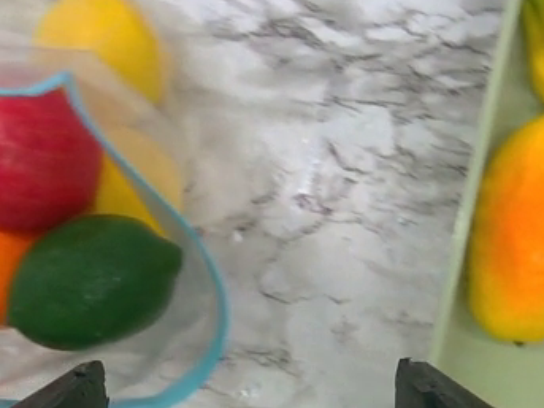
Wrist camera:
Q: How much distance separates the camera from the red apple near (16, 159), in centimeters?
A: 27.3 cm.
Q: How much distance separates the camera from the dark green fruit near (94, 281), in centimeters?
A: 28.3 cm.
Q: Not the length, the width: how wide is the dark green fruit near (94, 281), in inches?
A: 2.7 in.
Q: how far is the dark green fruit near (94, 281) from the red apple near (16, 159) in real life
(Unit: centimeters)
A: 6.3 cm.
